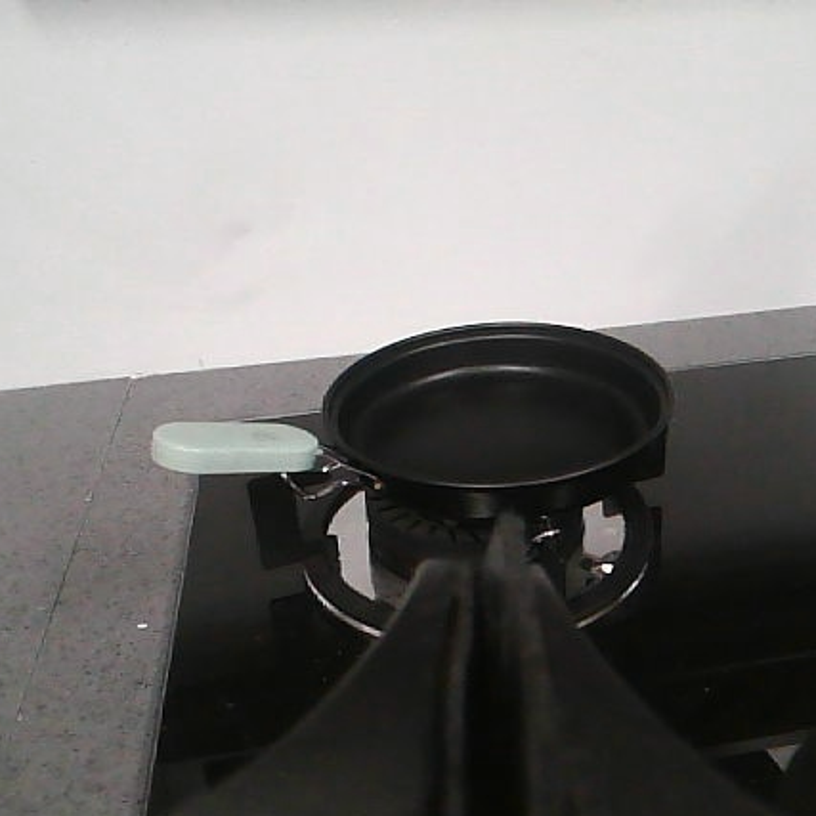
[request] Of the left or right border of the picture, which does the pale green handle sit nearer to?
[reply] Left
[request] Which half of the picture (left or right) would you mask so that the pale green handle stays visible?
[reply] Right
